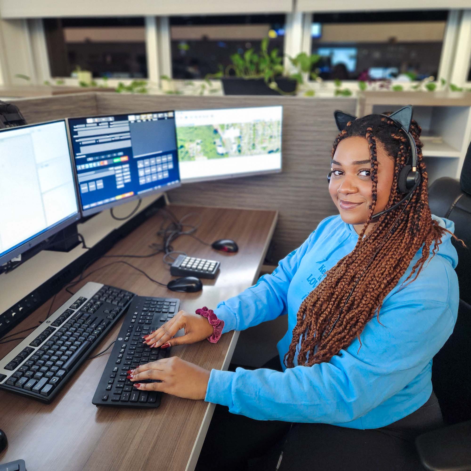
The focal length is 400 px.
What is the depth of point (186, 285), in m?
1.189
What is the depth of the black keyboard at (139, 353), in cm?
88.2
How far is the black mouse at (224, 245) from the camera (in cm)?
146.5
